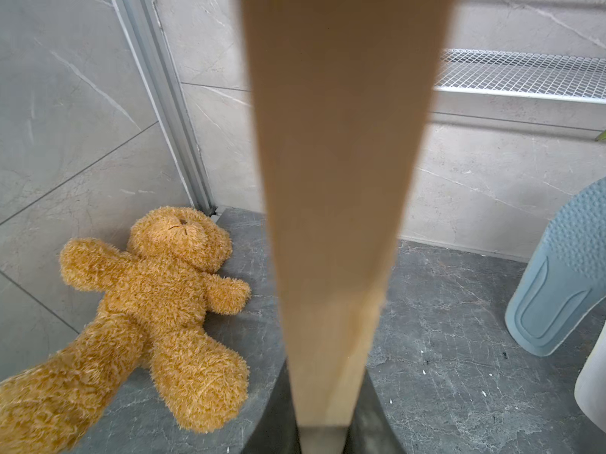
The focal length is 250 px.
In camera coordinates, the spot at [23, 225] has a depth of 30 cm.
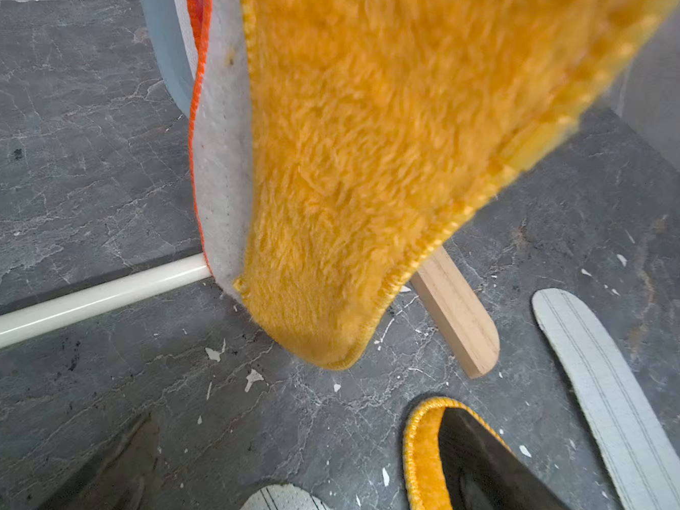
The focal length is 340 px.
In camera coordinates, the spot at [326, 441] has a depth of 17 cm.
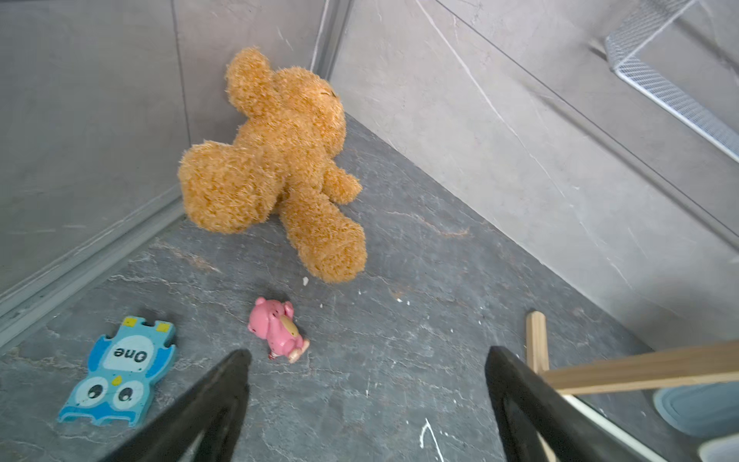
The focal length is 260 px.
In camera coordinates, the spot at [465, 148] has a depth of 50 cm.
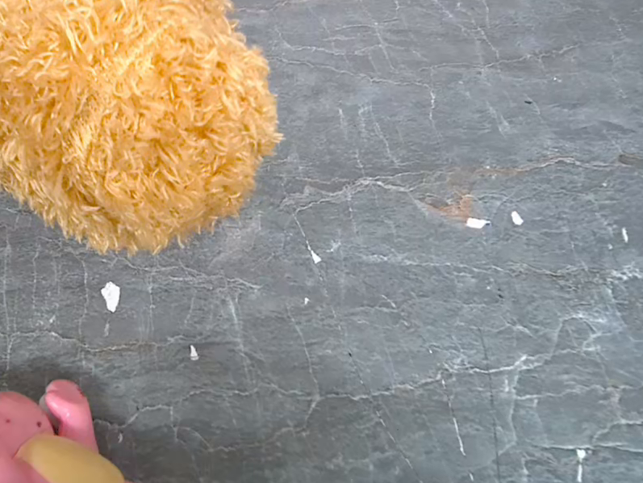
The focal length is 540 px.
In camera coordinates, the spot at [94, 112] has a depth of 12 cm.
